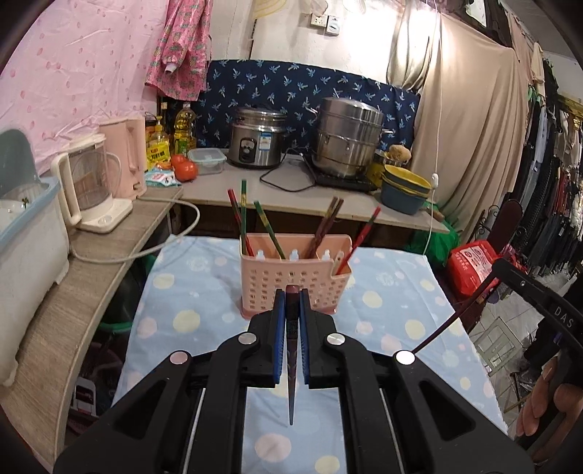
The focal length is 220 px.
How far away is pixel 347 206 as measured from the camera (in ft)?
2.560

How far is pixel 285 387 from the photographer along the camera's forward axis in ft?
0.930

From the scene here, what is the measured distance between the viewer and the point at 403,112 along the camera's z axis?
3.233 feet

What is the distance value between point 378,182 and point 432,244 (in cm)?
40.9

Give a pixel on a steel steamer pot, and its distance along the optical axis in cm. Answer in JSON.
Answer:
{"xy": [348, 137], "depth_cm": 78.3}

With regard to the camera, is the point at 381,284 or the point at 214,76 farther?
the point at 214,76

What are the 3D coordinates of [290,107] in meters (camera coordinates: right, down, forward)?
(-0.005, -0.669, 1.028)

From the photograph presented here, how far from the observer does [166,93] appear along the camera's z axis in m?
0.787

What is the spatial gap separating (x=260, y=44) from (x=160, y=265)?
120.2 cm

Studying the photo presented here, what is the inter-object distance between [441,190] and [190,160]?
1351 mm

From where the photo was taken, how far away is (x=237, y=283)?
44.8 cm

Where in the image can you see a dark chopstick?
[292, 365]

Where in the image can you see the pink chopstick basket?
(295,279)

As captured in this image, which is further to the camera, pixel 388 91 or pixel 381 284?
pixel 388 91

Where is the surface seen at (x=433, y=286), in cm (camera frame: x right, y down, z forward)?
(39.1, 13.8, 52.0)

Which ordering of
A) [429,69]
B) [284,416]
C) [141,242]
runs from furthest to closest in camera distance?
[429,69]
[141,242]
[284,416]

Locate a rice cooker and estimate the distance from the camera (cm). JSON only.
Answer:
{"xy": [257, 137], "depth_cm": 84.0}

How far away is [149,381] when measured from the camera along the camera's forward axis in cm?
5.1

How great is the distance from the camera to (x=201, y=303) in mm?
388

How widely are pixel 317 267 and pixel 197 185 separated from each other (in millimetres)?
592

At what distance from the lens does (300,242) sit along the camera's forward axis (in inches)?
14.82

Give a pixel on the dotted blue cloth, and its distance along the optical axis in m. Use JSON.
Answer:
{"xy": [383, 314], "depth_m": 0.428}
